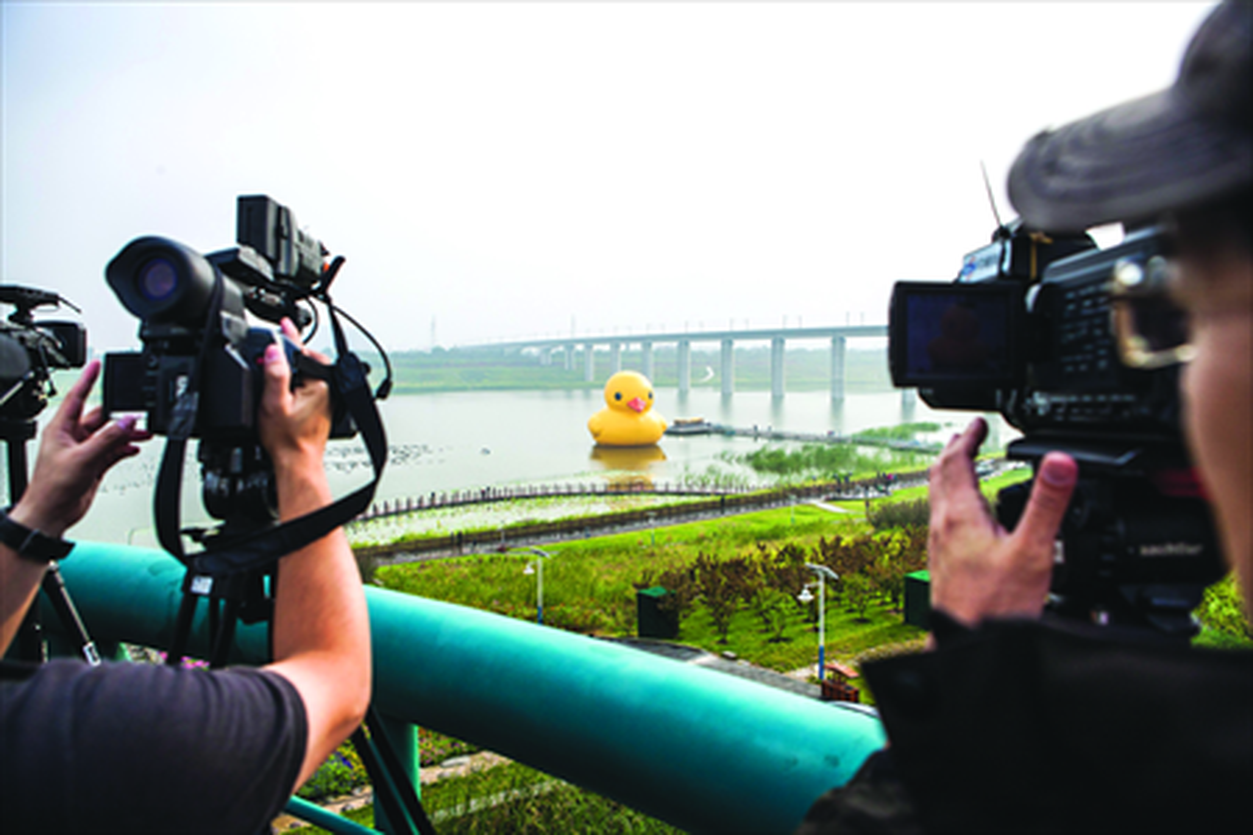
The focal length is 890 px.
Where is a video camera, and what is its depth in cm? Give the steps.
Pixel: (1073, 410)
Edge pixels: (987, 246), (1193, 633)
Span in pixels = sqrt((1193 - 987)**2 + (633 - 246)**2) = 438 px
Physical span ~ 28.0 cm
Distance = focal length * physical span / span in pixels = 890 * 28.0 / 438 = 56.9 cm
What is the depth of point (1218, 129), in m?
0.420
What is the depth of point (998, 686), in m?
0.435
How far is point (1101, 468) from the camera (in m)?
0.549
